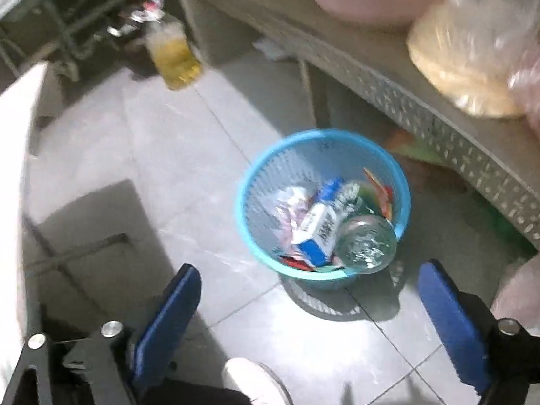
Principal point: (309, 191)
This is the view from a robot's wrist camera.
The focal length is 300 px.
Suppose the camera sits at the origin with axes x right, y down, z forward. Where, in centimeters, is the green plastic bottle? (6.6, 5.8, 33.3)
